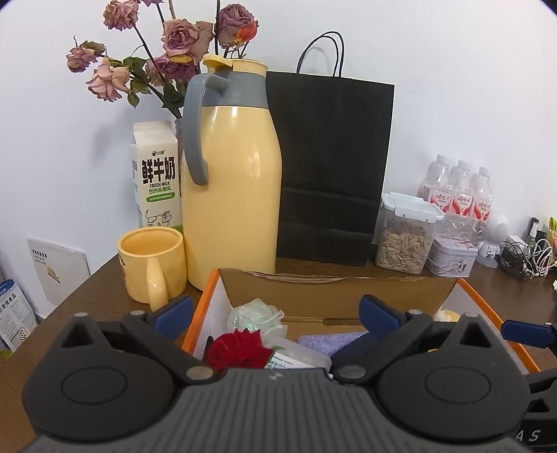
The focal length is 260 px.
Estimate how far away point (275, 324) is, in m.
0.234
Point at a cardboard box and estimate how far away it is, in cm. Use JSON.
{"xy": [316, 304], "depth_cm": 30.5}
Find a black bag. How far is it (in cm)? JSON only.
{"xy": [331, 123], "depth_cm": 39.1}
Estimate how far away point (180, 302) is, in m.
0.121
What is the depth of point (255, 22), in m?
0.255
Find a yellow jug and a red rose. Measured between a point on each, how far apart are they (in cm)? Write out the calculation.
Yellow jug: pixel (233, 162), depth ~ 28.9 cm
Red rose: pixel (236, 350), depth ~ 18.1 cm
Gap across the image ~ 16.9 cm
Depth gap = 28.9 - 18.1 = 10.8 cm
Total distance = sqrt(gap across the image**2 + depth gap**2) = sqrt(16.9**2 + 10.8**2) = 20.1 cm
